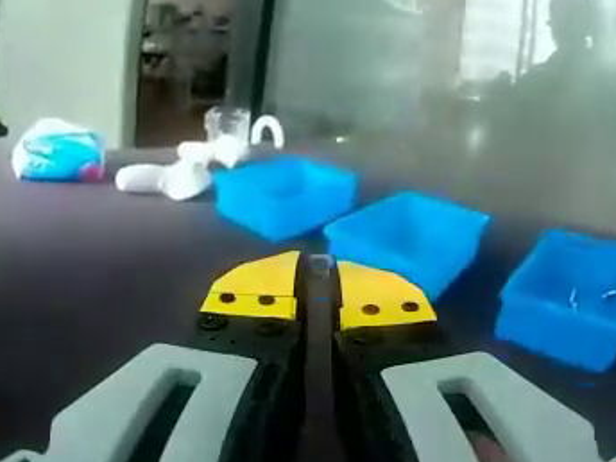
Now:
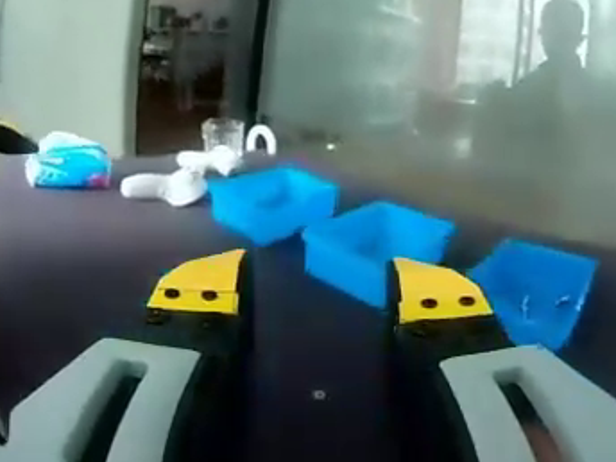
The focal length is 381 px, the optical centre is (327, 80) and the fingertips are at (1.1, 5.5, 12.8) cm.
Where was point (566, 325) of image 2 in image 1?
out of view
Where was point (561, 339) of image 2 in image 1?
out of view
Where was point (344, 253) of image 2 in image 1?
[372, 248]
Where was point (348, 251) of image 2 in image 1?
[375, 246]
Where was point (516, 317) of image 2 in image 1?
[568, 314]
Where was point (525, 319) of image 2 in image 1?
[577, 315]
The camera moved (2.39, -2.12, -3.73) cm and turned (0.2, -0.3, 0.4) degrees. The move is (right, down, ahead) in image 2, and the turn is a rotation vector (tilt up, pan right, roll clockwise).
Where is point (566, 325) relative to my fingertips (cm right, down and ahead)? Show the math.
In image 1: out of view, so can't triangulate
Estimated depth ≈ 22.1 cm
Right of the camera ≈ 19.9 cm
Down from the camera ≈ 20.5 cm
From the fingertips = (right, down, depth) - fingertips = (19.9, 20.5, 22.1) - (1.1, 5.5, 12.8) = (18.8, 15.0, 9.3) cm
Would closing now pinch that exact spot? no
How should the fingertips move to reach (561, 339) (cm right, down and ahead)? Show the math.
In image 1: out of view, so can't triangulate
Estimated depth ≈ 21.3 cm
Right of the camera ≈ 19.2 cm
Down from the camera ≈ 21.3 cm
From the fingertips = (right, down, depth) - fingertips = (19.2, 21.3, 21.3) - (1.1, 5.5, 12.8) = (18.1, 15.8, 8.5) cm
Would closing now pinch that exact spot? no
